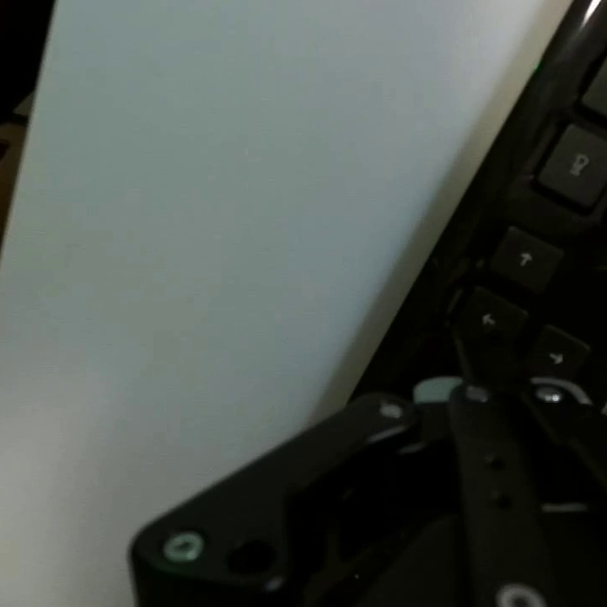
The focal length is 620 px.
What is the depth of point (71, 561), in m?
0.209
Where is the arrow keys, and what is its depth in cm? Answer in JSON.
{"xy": [527, 259], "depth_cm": 17.0}
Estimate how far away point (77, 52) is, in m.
0.201
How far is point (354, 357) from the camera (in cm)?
19.4
